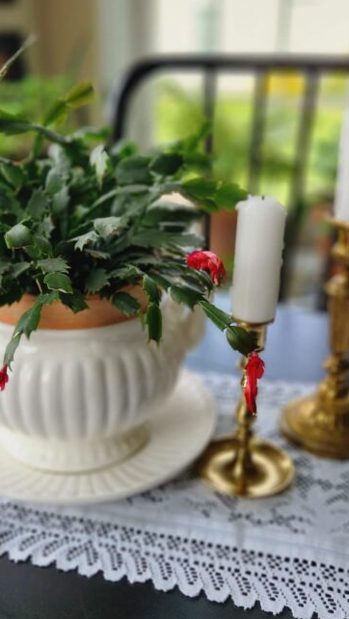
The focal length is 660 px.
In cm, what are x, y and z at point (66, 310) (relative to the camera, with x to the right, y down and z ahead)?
(-9, 0, 53)

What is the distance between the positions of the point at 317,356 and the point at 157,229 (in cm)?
42

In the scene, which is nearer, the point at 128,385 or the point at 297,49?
the point at 128,385

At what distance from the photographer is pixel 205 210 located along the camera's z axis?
0.59m

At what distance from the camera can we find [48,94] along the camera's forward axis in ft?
6.72

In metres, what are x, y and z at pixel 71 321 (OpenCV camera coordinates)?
(-0.09, 0.01, 0.54)

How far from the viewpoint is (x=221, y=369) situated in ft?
2.86

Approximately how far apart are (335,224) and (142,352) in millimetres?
244

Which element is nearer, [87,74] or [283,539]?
[283,539]

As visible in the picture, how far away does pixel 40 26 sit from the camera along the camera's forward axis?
2.49 m

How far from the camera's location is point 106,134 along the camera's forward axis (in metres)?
0.66

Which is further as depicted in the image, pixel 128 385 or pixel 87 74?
pixel 87 74

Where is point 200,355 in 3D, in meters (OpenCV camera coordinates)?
(0.03, 0.06, 0.91)

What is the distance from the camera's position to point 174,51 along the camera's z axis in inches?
96.7

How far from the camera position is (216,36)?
2373 mm

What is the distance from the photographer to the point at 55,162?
0.61 metres

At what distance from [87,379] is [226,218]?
1232mm

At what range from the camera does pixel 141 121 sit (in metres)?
2.53

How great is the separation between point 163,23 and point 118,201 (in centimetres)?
209

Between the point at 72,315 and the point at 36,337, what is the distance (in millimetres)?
39
